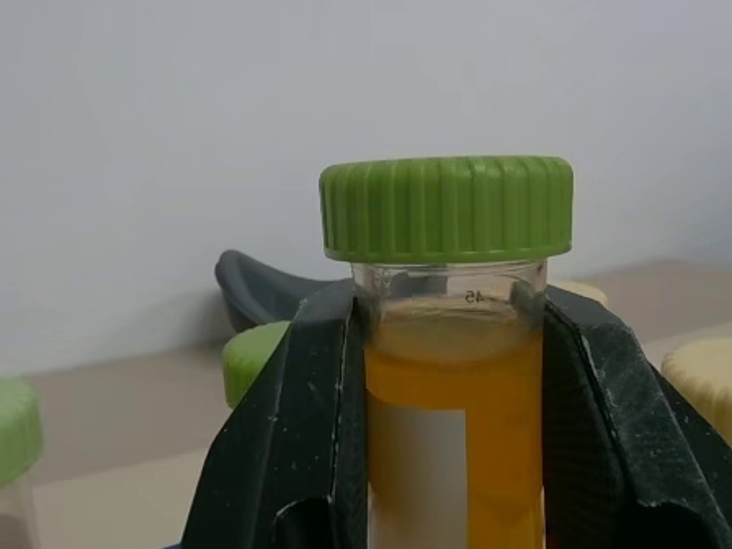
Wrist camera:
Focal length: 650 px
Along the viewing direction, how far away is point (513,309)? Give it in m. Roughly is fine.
roughly 0.08 meters

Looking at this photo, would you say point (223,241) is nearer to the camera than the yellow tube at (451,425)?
no

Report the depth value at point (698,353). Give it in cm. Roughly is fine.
roughly 15 centimeters

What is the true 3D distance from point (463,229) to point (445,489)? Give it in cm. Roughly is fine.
roughly 3 centimeters

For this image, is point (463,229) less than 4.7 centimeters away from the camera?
no

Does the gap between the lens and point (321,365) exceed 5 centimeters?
yes

